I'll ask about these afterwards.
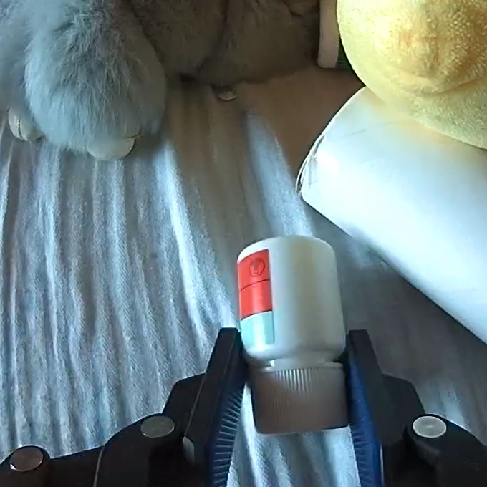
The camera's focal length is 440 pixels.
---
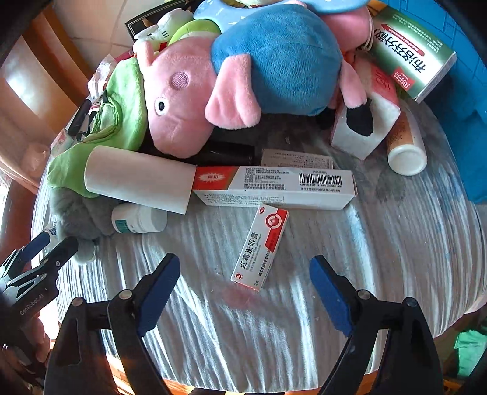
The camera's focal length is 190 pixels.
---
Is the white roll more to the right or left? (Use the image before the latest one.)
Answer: right
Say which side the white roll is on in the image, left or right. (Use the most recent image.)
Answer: left
